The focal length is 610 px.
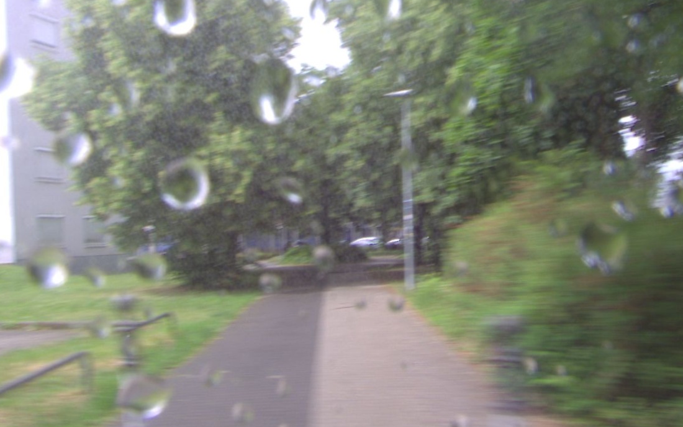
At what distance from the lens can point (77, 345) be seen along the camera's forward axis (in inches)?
297

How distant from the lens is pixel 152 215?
1605 cm

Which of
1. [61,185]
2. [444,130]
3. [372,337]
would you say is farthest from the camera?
[61,185]

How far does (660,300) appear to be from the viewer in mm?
4123

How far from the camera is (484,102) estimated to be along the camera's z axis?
10.7 metres

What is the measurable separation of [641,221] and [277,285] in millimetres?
14240

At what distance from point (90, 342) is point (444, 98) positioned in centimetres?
1000

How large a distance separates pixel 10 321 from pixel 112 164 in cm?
554

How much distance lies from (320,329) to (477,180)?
15.1 feet

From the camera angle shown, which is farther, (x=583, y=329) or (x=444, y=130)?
(x=444, y=130)

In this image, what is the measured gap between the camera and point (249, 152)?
15.5m

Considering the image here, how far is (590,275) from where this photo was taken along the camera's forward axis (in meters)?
4.46

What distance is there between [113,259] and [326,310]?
82.7ft

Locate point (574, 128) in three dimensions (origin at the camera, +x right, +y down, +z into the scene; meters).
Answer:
(5.36, -1.88, 13.75)

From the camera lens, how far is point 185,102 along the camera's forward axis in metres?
16.2

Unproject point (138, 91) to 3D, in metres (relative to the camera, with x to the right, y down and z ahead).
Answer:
(-4.83, -2.80, 15.10)

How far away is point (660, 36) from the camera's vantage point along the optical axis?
2.42m

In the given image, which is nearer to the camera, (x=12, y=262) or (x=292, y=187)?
(x=292, y=187)

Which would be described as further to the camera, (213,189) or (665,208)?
(213,189)

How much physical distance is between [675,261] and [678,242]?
1.82 ft

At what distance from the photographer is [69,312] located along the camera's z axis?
11821 millimetres

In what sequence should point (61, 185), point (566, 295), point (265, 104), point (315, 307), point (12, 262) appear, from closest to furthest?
point (566, 295), point (315, 307), point (265, 104), point (12, 262), point (61, 185)

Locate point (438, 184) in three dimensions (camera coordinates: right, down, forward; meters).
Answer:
(2.59, -0.75, 16.11)
